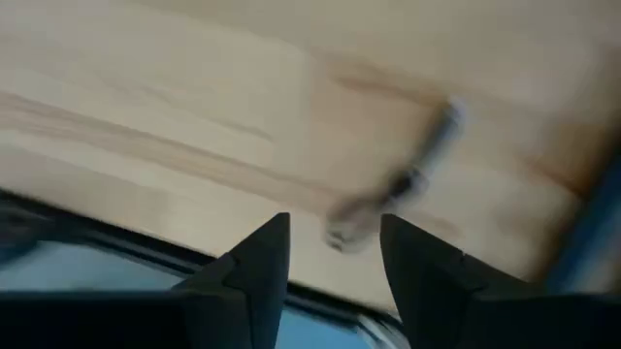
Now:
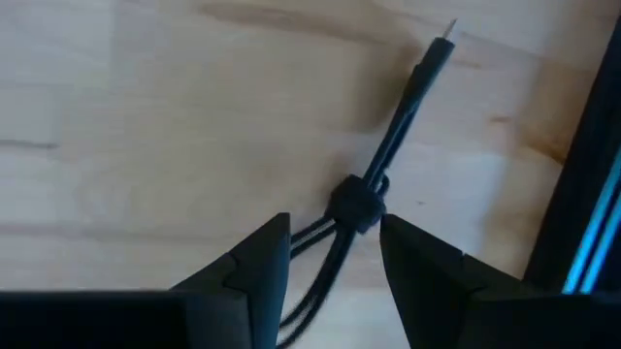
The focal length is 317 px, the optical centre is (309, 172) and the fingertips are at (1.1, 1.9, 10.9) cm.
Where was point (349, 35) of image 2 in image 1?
[414, 101]
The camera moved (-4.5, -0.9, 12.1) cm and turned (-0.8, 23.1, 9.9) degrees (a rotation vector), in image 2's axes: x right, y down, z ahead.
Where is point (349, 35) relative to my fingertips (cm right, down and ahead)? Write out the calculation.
Match in image 1: (414, 101)
Lens distortion: small
With the camera's turn undone = (414, 101) rotated by (0.8, -23.1, -9.9) degrees = (270, 94)
Parallax in x = 270 − 349 = -79 px
Pixels from centre = 270 − 309 = -39 px
Depth = (focal length × move right − pixels from centre × move ahead) / parallax = (317 × (-4.5) − (-39) × 12.1) / (-79) = (-1426.5 − (-471.9)) / (-79) = -954.6 / (-79) = 12.1 cm
Right of the camera = (x − centre x) × depth / focal length = (349 − 309) × 12.1 / 317 = 1.5 cm
Down from the camera = (y − centre y) × depth / focal length = (35 − 172) × 12.1 / 317 = -5.2 cm
From the fingertips = (right, down, depth) − fingertips = (1.5, -5.2, 12.1) − (1.1, 1.9, 10.9) = (0.4, -7.1, 1.2) cm
Between the fingers? no
